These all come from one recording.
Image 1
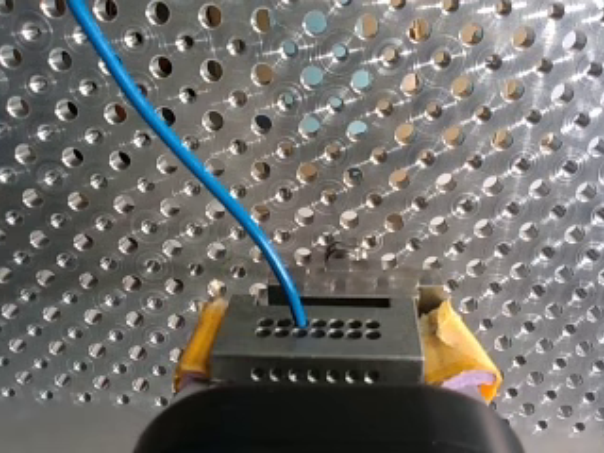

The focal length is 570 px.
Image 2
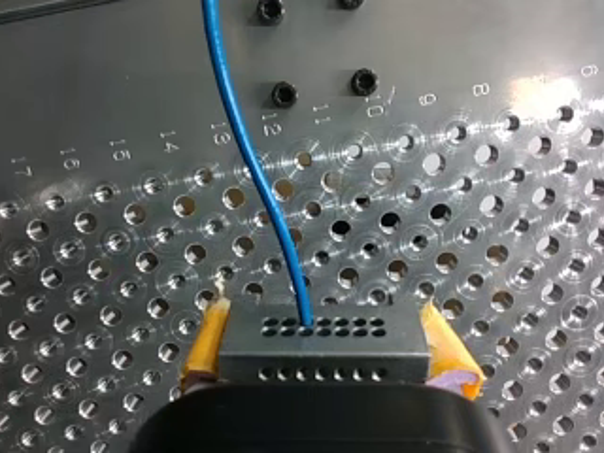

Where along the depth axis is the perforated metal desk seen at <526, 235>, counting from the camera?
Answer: 22.4 centimeters
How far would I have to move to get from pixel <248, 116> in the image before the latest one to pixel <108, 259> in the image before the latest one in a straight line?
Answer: 9.6 centimeters
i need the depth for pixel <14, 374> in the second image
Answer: 24.5 centimeters
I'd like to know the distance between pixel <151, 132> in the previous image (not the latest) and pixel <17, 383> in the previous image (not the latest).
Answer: 15.8 centimeters
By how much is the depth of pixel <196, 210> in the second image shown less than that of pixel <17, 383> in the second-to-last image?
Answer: 7.0 centimeters
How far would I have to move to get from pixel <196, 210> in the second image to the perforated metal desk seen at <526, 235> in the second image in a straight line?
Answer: 13.1 centimeters
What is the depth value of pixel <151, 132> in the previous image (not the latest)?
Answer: 24.2 centimeters
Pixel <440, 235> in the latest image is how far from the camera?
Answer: 22.6 centimeters
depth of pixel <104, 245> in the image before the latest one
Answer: 26.4 centimeters
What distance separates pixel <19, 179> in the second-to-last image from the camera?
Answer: 25.3 centimeters
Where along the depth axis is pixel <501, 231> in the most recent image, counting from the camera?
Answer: 22.5 centimeters
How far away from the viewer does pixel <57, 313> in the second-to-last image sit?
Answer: 28.1 centimeters
